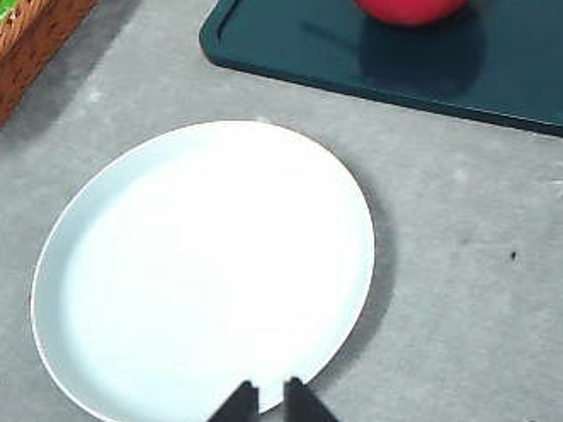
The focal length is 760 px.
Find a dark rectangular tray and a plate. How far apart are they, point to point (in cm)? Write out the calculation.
Dark rectangular tray: at (546, 50), depth ≈ 43.9 cm
Plate: at (206, 268), depth ≈ 41.1 cm
Difference in the image plane ≈ 22.8 cm
Depth difference = 43.9 - 41.1 = 2.8 cm
Total distance = √(difference in the image plane² + depth difference²) = √(22.8² + 2.8²) = 23.0 cm
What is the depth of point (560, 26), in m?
0.446
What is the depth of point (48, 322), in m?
0.403
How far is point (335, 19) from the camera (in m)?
0.494
